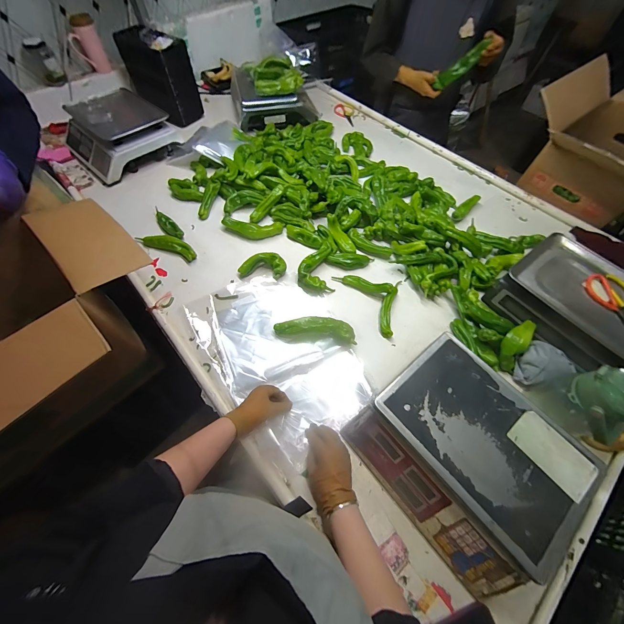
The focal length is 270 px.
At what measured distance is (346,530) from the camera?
0.425 meters

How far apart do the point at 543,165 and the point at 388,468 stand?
3.473ft

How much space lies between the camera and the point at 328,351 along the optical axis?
2.124 ft

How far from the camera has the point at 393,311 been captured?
2.386 ft

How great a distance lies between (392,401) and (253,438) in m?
0.282

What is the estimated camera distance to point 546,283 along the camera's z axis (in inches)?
25.22

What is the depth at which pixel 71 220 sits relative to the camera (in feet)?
1.875

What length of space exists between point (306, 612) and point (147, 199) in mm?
1019

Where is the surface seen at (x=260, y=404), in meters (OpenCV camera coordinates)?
(-0.099, 0.178, 0.528)

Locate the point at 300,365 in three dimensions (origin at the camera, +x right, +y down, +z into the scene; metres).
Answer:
(-0.027, 0.123, 0.627)

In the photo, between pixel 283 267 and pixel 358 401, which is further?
pixel 283 267

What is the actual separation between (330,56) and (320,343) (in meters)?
1.451

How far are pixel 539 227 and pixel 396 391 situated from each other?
77.9cm

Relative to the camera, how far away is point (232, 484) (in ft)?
1.597

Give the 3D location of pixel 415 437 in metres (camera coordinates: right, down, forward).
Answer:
(0.180, 0.219, 0.477)

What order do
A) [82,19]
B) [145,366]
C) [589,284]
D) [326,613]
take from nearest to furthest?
[326,613] < [589,284] < [145,366] < [82,19]

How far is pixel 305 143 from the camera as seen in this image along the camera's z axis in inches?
39.84

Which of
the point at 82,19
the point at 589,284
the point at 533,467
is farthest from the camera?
the point at 82,19

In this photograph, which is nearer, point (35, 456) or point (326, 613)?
point (326, 613)

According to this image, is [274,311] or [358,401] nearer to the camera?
[358,401]

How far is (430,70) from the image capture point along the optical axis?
3.318ft

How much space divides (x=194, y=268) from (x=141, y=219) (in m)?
0.231

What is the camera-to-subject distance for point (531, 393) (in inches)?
23.73
